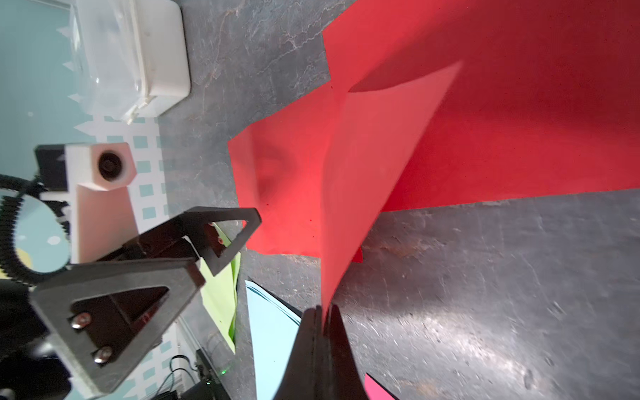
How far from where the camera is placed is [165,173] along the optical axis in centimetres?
59.7

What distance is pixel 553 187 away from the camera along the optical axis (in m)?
0.120

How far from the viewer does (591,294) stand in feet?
0.387

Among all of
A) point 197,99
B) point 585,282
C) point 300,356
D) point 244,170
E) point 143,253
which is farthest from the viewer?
point 197,99

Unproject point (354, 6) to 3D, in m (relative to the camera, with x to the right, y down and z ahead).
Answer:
(0.026, -0.136, 0.176)

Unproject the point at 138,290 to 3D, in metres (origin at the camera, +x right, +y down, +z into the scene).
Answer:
(-0.114, 0.053, 0.149)

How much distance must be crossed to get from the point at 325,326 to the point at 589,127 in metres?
0.142

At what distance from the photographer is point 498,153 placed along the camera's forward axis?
13.3 cm

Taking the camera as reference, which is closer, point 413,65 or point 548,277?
point 548,277

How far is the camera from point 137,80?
34.9 cm

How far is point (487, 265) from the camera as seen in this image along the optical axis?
146mm

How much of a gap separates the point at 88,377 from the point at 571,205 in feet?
0.863

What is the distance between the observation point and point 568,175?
11.6cm

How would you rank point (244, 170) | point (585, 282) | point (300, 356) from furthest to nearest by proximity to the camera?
point (244, 170)
point (585, 282)
point (300, 356)

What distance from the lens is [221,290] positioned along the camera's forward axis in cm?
43.3

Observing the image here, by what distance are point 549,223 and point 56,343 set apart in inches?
10.45

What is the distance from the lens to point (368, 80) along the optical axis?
0.178 m

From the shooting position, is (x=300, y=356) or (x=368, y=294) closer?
(x=300, y=356)

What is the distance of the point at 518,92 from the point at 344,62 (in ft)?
0.390

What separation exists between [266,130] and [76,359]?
225 millimetres

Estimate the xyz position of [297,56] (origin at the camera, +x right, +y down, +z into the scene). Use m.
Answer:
(-0.022, -0.129, 0.226)

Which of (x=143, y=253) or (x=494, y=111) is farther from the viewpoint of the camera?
(x=143, y=253)

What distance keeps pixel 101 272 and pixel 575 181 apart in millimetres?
247
